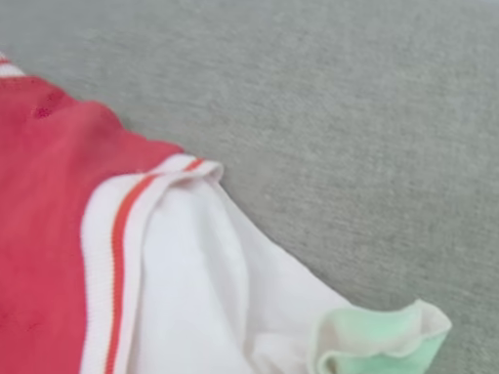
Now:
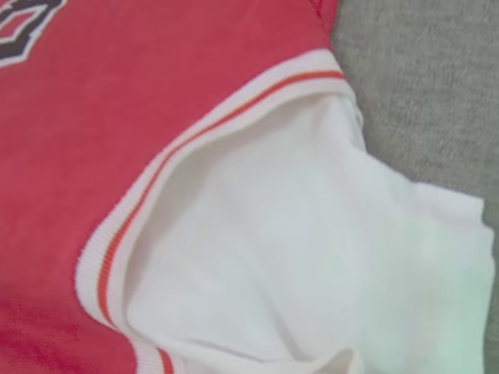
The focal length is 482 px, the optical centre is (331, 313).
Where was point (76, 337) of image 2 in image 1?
out of view
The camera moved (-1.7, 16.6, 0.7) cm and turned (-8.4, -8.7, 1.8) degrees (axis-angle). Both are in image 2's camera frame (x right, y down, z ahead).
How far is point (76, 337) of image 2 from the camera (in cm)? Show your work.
In image 1: out of view, so can't triangulate
Depth by eye ≈ 14.5 cm
